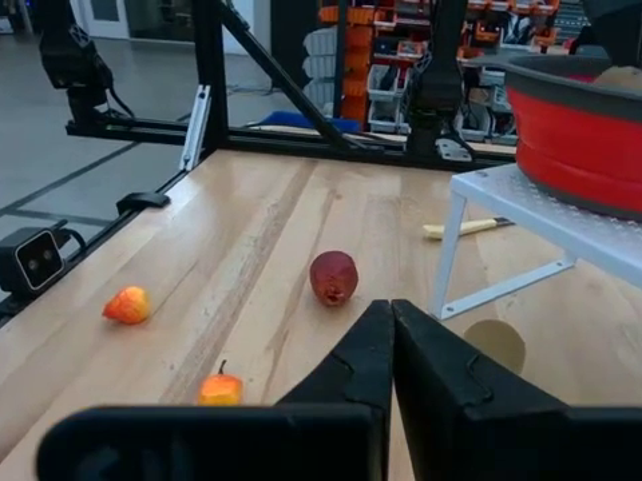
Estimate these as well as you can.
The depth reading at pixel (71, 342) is 35.4 centimetres.
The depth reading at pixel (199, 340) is 36.0 centimetres.
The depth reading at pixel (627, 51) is 27.5 centimetres.
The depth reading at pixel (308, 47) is 265.6 centimetres.
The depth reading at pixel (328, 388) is 6.2 centimetres.
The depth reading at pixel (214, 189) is 62.6 centimetres.
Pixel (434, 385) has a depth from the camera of 6.8 centimetres.
